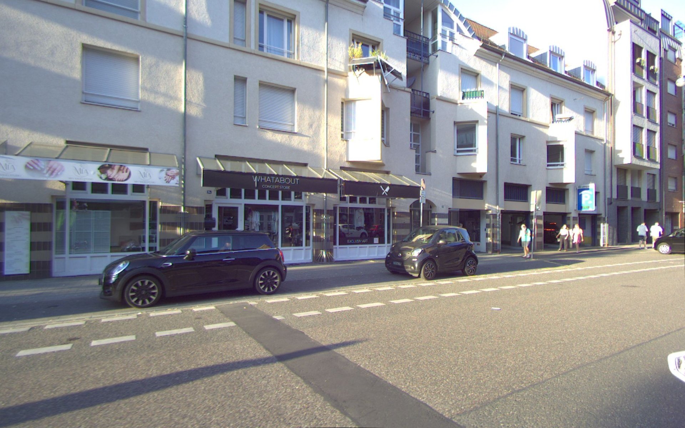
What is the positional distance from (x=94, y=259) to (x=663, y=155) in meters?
41.3

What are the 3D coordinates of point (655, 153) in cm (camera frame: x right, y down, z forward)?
(2645, -521, 2995)

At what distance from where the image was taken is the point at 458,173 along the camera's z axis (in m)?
17.9

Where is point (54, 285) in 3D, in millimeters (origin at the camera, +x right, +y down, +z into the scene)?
(-6967, 1597, 8427)

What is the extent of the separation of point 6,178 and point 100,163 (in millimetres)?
2530

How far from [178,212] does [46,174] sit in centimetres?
340

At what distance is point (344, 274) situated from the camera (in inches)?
421

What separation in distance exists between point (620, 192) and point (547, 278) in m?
23.1

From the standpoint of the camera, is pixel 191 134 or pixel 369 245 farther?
pixel 369 245

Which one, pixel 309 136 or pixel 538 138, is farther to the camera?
pixel 538 138

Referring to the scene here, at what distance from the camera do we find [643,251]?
65.3ft

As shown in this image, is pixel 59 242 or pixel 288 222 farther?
pixel 288 222

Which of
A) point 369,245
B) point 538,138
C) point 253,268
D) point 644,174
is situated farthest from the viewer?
point 644,174

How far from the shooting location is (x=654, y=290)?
795 centimetres

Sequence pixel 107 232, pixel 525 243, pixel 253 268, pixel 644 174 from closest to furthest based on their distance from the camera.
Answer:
pixel 253 268
pixel 107 232
pixel 525 243
pixel 644 174

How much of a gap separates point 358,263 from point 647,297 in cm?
822

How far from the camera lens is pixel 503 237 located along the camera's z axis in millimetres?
27556

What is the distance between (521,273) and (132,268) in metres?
10.9

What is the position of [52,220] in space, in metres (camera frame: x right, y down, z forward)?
(-8.31, 0.10, 9.99)

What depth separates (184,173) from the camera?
11.4 m

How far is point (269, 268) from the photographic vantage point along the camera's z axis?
8.03m

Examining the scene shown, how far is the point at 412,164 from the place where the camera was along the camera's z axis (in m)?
18.7

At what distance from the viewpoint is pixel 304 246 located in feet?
45.3
